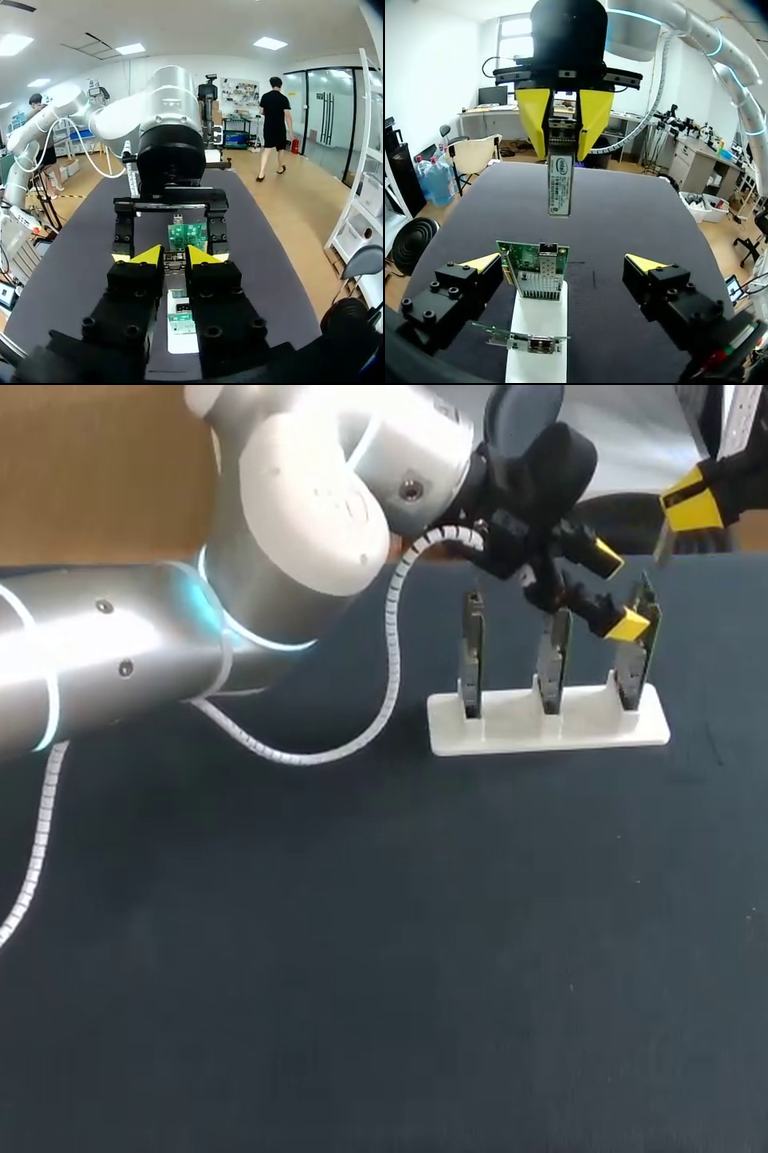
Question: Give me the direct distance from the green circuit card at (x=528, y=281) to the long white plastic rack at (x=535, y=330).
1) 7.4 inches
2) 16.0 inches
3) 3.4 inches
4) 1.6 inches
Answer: 3)

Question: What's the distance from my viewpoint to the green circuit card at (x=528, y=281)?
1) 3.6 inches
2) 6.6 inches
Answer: 2)

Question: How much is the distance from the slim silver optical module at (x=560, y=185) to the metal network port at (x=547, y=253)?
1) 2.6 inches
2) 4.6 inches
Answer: 1)

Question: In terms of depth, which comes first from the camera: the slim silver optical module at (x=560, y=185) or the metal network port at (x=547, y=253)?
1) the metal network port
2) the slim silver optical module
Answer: 2)

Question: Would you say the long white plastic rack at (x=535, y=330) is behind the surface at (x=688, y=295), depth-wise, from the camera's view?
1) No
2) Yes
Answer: 2)

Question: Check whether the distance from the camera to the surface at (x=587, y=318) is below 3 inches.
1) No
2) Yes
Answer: 1)

